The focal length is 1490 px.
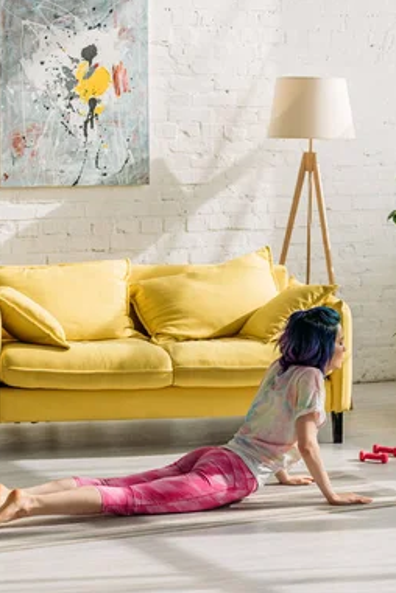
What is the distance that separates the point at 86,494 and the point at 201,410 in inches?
66.3

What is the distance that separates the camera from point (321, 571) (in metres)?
4.73

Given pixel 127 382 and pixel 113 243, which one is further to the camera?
pixel 113 243

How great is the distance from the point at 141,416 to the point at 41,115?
1.91 m

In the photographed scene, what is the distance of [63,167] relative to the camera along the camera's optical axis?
793 centimetres

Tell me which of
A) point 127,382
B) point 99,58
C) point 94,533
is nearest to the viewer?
point 94,533

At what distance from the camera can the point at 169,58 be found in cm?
817

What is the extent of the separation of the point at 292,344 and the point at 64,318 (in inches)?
71.8

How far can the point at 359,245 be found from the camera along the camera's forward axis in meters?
8.78

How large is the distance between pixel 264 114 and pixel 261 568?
164 inches

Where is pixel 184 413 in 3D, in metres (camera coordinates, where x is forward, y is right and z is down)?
(6.85, -0.06, 0.54)

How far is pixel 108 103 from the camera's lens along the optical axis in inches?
314

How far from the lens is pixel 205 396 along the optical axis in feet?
22.5

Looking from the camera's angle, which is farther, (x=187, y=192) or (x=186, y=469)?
(x=187, y=192)

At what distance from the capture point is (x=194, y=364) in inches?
267

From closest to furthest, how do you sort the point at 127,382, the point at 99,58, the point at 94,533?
the point at 94,533
the point at 127,382
the point at 99,58

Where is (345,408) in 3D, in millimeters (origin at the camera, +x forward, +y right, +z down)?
(6983, 693, 528)

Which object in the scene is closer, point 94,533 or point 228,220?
point 94,533

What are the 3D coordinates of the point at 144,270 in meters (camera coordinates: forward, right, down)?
(7.64, -0.28, -0.14)

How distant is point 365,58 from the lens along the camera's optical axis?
28.5ft

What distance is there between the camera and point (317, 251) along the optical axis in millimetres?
8702

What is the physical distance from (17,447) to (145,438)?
643mm

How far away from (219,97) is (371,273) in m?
1.43
